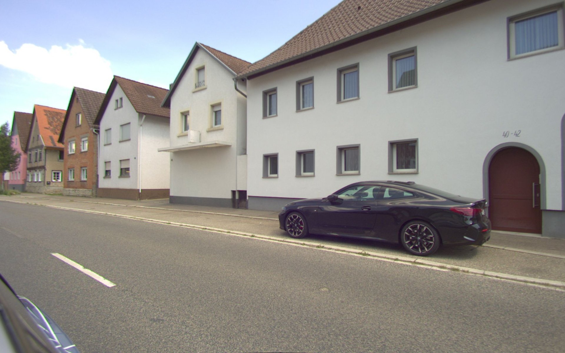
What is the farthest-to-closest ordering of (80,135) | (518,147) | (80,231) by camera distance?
(80,135), (80,231), (518,147)

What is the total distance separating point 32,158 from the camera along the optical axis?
134 ft

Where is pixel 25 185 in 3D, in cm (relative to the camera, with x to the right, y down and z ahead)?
(-3651, 146, 4240)

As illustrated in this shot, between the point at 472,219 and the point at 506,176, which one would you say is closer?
the point at 472,219

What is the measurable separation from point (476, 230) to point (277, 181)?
825 centimetres

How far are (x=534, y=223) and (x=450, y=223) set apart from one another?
3.96 m

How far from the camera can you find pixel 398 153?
9.71m

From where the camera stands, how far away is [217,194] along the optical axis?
15.4 meters

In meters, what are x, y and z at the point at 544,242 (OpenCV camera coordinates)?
(5.83, 1.42, 6.42)

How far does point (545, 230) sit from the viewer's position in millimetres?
7092

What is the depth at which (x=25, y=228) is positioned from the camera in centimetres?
972

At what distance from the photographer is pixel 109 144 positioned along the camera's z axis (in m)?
25.1

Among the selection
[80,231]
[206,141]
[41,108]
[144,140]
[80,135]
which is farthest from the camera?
[41,108]

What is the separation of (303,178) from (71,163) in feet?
95.1

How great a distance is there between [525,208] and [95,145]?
98.9 ft

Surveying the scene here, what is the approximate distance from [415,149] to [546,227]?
11.8ft

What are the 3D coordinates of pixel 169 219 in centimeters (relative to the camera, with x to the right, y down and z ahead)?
(-427, 169, 1158)

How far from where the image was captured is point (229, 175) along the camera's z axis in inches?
575

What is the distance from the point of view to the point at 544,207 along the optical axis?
709 centimetres

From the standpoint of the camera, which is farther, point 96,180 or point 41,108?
point 41,108

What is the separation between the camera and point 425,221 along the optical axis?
17.8 ft

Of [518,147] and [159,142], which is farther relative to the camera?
[159,142]

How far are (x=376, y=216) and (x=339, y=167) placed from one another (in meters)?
4.96
